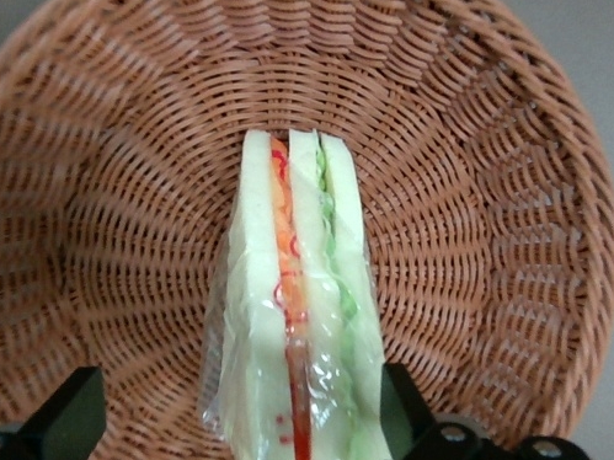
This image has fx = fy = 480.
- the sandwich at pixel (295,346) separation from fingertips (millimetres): 15
